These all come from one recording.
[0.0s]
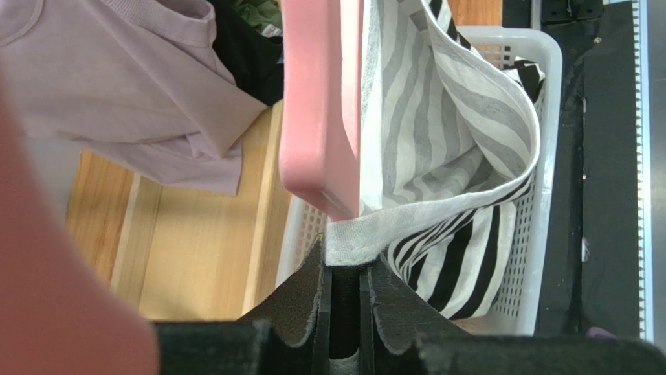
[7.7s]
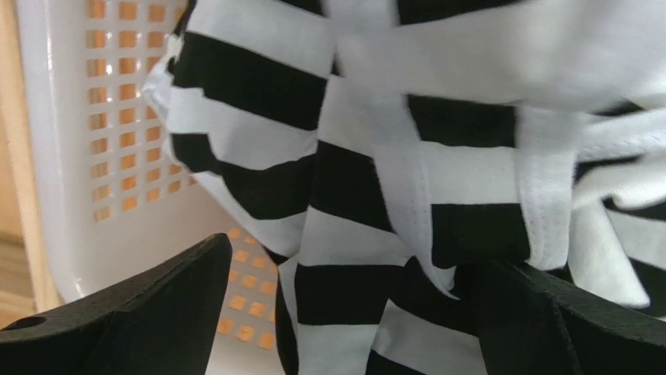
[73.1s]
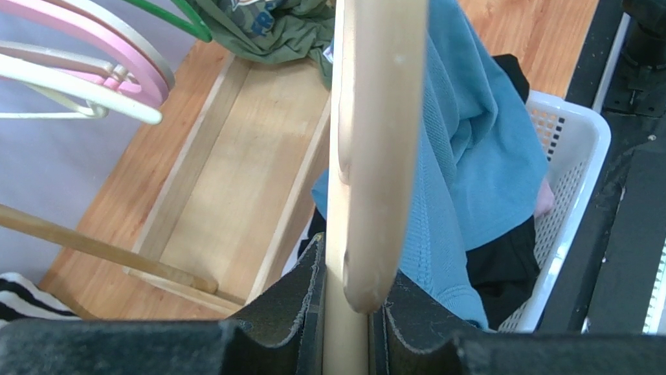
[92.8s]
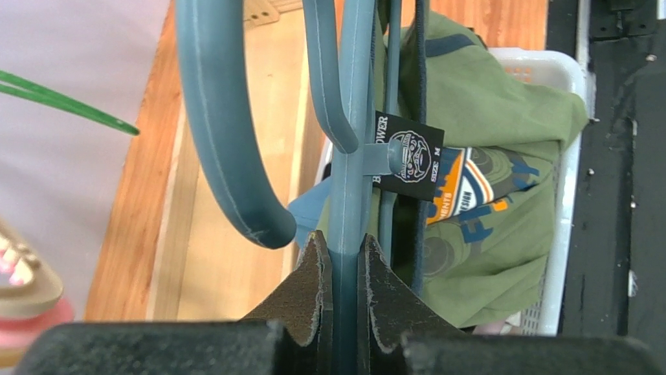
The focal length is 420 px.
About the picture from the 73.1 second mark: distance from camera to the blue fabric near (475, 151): 420 mm
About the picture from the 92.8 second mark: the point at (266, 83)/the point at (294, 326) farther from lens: The point at (266, 83)
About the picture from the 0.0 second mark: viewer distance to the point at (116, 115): 500 mm
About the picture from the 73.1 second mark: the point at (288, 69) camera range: 760 mm
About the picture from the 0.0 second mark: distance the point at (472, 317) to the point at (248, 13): 527 mm
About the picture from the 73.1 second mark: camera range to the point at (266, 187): 673 mm
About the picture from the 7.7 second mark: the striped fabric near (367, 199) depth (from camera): 118 mm
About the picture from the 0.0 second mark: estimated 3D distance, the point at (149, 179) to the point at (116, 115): 177 mm
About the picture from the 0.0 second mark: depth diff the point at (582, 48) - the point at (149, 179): -150 mm
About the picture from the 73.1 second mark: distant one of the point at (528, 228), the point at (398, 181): The point at (528, 228)
